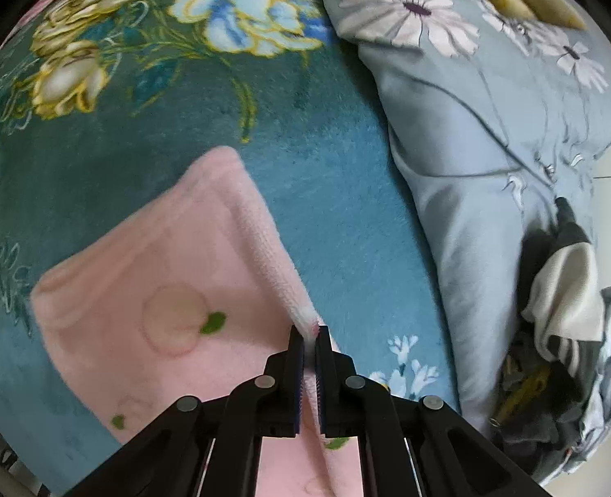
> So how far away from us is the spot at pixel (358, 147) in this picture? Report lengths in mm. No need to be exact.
192 millimeters
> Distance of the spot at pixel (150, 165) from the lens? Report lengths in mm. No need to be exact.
144 millimeters
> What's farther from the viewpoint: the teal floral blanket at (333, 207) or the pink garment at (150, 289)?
The teal floral blanket
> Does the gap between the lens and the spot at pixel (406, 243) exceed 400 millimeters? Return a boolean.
False
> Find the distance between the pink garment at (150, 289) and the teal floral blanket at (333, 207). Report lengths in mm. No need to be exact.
136 millimeters
